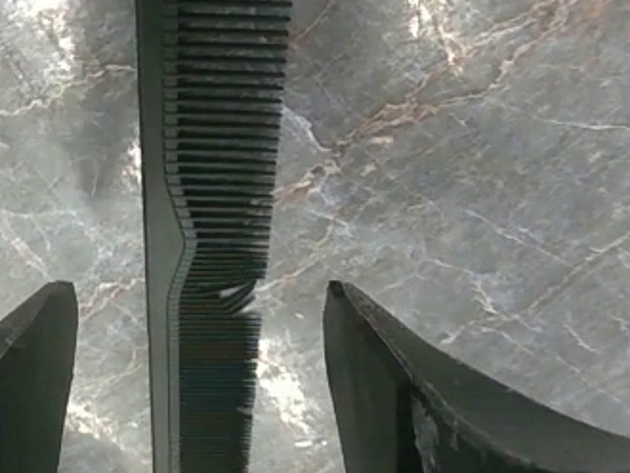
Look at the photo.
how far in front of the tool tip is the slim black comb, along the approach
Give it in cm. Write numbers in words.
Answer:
three centimetres
